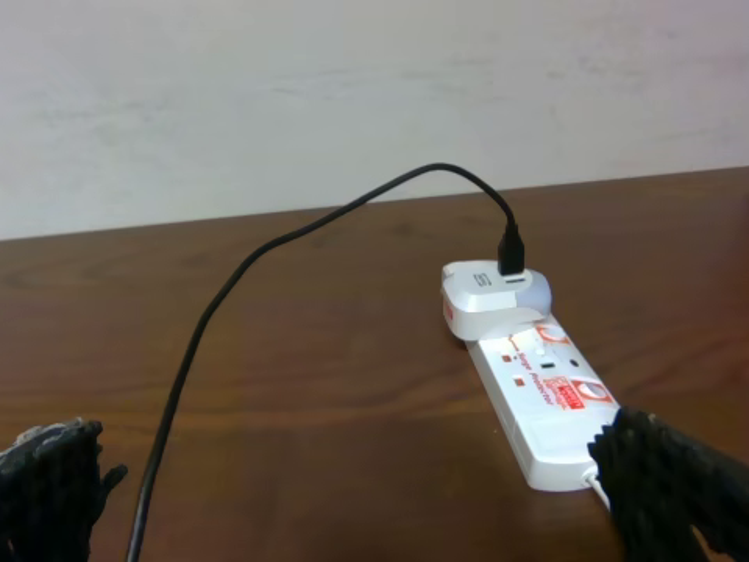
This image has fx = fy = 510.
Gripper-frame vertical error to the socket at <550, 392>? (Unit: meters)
Go 0.113 meters down.
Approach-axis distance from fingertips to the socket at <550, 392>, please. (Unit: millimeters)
That'd be 172 millimeters.
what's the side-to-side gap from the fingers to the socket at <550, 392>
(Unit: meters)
I'd say 0.124 meters right.
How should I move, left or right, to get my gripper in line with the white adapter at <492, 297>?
Right, judging by the image.
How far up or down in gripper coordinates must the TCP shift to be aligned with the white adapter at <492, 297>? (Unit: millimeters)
Move 78 millimeters down.
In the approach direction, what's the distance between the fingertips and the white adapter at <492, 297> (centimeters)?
Looks like 22.7 centimeters.
